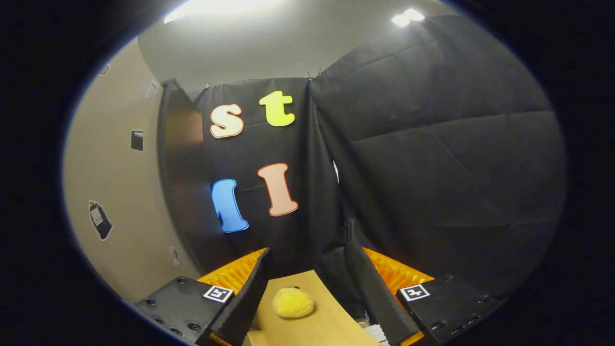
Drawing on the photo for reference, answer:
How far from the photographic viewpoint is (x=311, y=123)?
1.045 metres

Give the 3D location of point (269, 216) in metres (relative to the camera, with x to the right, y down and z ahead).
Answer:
(-0.208, 0.270, 0.881)

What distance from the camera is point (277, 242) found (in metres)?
0.870

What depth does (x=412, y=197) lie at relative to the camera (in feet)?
1.731

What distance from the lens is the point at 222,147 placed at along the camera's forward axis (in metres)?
0.819

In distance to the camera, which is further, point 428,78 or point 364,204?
point 364,204

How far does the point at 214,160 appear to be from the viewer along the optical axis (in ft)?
2.584

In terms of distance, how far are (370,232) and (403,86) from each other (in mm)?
764

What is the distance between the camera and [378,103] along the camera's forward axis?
0.618m

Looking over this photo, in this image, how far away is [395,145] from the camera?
0.578 metres

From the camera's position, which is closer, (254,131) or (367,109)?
(367,109)

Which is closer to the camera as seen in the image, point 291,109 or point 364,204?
point 364,204

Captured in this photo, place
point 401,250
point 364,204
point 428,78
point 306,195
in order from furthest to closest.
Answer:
point 306,195 > point 364,204 > point 401,250 > point 428,78

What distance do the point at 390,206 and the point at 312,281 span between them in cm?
56.8

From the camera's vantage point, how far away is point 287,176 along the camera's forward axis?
961mm

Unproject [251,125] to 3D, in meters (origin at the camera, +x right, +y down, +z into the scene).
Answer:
(-0.324, -0.315, 0.914)

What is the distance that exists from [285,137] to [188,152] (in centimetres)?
65.1

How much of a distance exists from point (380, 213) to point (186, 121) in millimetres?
831

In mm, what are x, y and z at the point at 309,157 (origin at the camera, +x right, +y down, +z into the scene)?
(11, -109, 1018)

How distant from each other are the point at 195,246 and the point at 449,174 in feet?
2.474

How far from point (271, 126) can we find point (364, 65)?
2.141 feet

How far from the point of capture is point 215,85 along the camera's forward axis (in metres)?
0.825

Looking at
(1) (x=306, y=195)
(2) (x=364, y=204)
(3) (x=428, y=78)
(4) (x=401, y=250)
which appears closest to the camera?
(3) (x=428, y=78)
